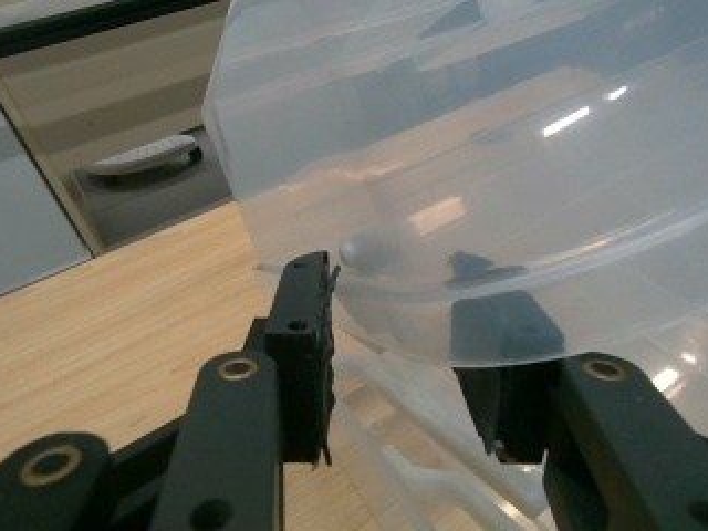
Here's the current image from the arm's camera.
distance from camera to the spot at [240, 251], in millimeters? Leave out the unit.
428

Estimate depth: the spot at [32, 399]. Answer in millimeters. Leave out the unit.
325

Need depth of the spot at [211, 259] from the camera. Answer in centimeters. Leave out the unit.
42.1

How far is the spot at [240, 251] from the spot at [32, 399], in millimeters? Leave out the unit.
191

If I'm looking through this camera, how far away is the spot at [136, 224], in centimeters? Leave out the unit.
159.4

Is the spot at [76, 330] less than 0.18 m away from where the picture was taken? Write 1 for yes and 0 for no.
0

